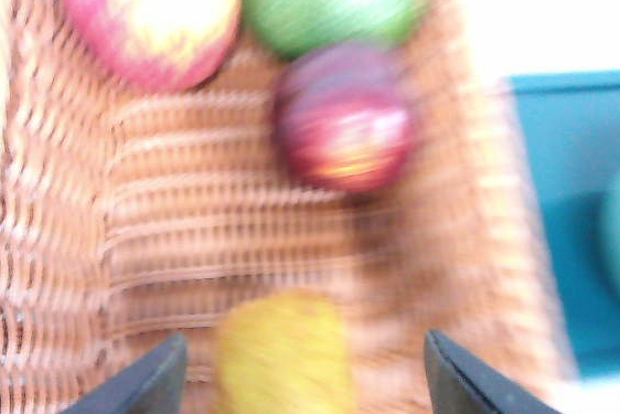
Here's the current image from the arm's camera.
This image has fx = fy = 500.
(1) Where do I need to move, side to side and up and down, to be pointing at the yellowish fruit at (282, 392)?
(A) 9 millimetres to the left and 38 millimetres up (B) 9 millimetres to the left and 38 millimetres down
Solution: (B) 9 millimetres to the left and 38 millimetres down
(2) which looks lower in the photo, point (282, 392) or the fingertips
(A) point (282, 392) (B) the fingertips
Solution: (A) point (282, 392)
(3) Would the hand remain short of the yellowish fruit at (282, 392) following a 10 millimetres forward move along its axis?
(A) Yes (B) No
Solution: (A) Yes
